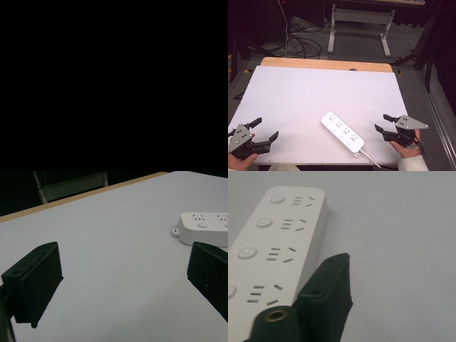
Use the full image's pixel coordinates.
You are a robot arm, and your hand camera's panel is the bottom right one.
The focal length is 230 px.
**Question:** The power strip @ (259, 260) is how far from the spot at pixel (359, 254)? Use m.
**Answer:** ~0.099m

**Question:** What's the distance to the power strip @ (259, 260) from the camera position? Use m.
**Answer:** ~0.213m

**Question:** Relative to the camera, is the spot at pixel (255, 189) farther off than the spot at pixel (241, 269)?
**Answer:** yep

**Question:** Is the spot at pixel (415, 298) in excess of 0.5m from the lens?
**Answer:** nope

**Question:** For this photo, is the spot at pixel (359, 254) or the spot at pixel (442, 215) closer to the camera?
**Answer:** the spot at pixel (359, 254)

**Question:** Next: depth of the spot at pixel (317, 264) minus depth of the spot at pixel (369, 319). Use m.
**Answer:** ~0.047m

